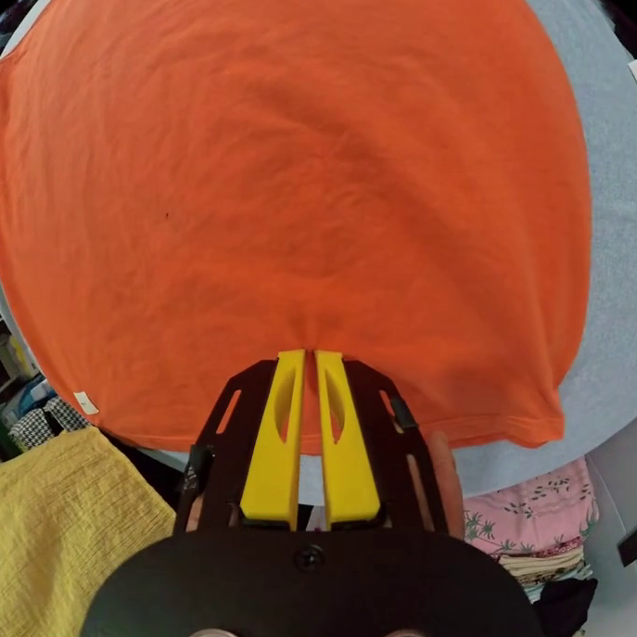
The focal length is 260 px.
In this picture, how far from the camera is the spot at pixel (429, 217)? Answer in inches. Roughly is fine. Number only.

8

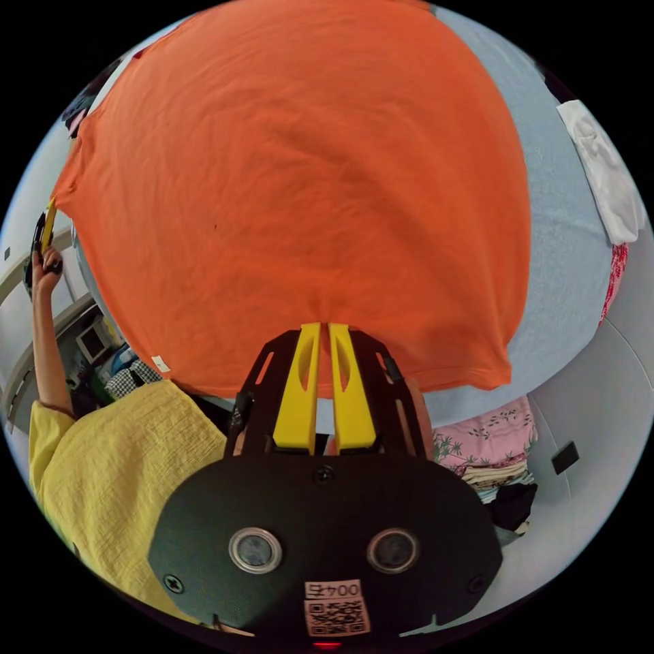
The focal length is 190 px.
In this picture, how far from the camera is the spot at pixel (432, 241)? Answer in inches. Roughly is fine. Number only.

7

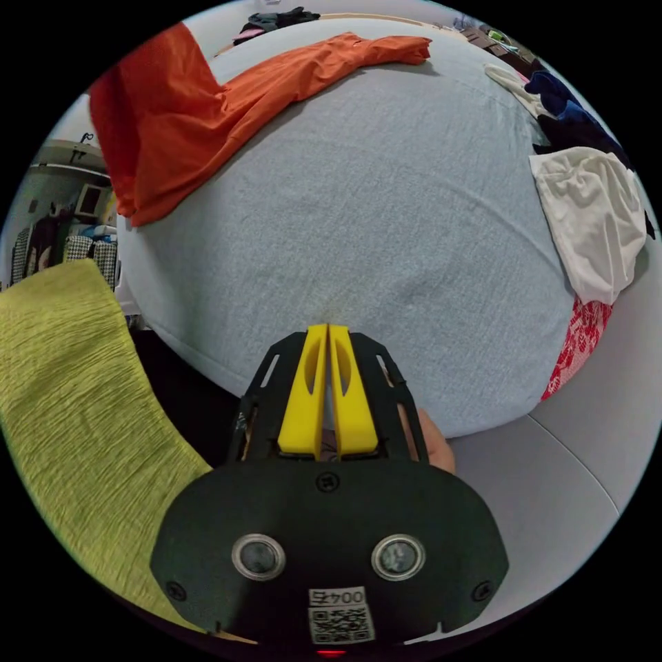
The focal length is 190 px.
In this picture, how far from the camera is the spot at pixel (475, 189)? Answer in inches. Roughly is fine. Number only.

7

